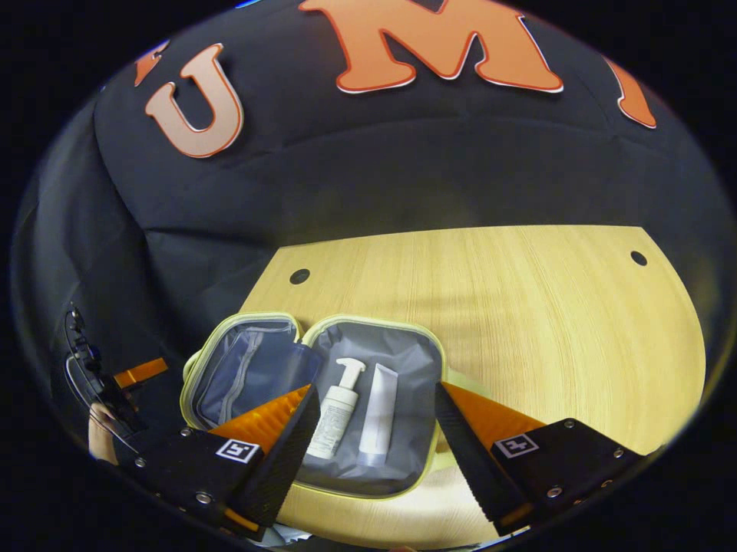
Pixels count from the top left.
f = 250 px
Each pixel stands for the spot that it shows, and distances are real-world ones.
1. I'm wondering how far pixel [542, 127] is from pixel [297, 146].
They're about 452 millimeters apart.
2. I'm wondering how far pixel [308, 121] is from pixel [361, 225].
They're about 309 millimeters apart.
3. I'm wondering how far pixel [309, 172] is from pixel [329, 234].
They're about 206 millimeters apart.
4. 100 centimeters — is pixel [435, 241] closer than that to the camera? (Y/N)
Y.
